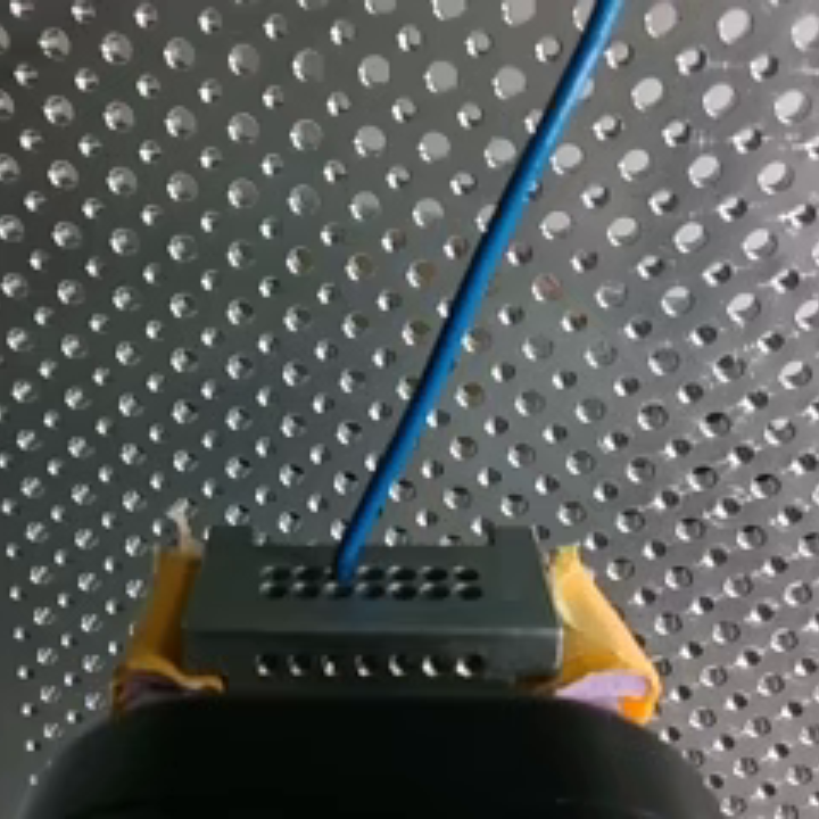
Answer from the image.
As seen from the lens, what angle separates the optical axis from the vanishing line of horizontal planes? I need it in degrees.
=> 65°
